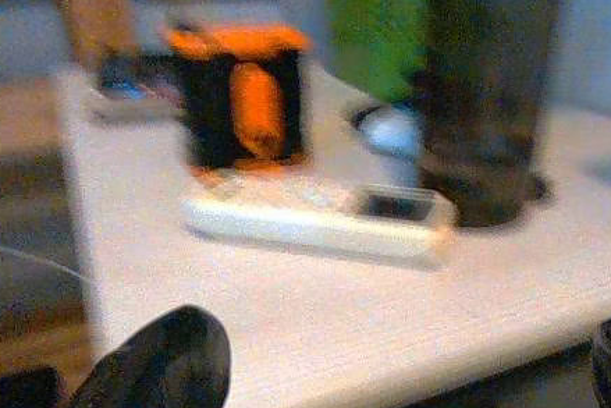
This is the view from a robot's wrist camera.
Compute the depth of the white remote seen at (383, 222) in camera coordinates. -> 14.2 in.
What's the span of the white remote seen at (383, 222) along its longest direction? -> 7.3 in.
